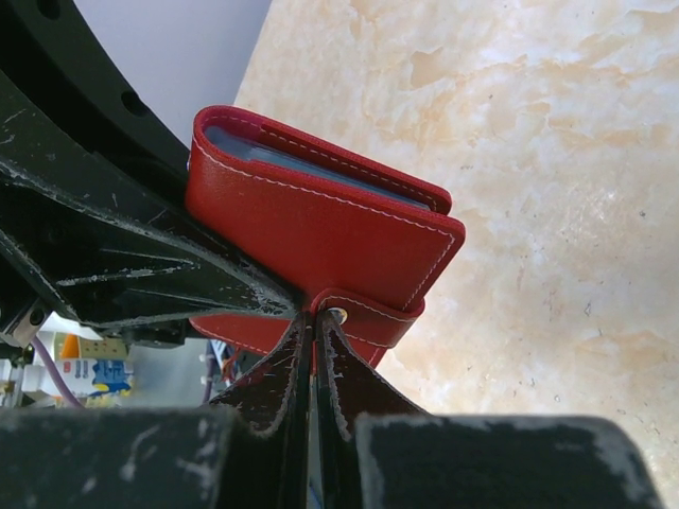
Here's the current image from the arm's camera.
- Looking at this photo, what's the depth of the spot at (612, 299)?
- 214 mm
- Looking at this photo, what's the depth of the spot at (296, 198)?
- 118 mm
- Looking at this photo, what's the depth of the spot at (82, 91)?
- 128 mm
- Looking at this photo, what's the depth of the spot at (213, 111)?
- 121 mm
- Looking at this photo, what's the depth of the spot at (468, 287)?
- 278 mm
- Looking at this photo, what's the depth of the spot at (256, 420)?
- 68 mm
